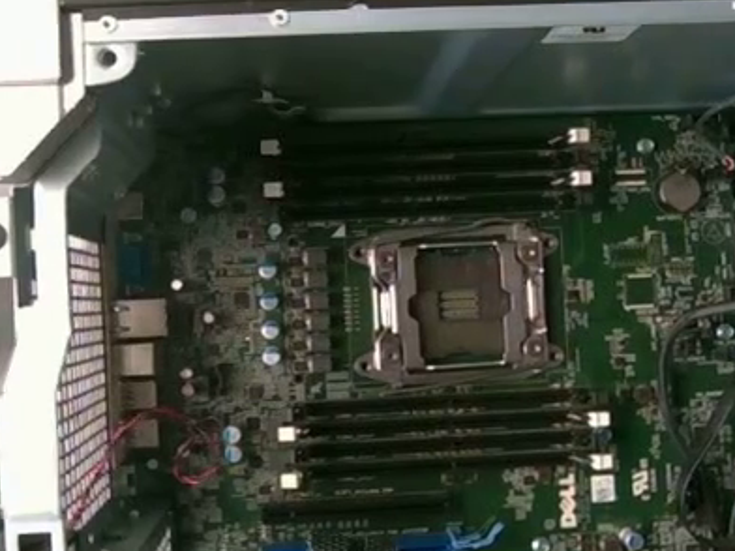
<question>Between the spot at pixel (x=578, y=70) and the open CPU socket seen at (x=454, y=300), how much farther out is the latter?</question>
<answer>approx. 57 millimetres</answer>
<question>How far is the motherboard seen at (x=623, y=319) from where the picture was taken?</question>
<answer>approx. 376 millimetres</answer>
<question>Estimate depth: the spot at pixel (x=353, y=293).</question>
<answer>approx. 364 millimetres</answer>
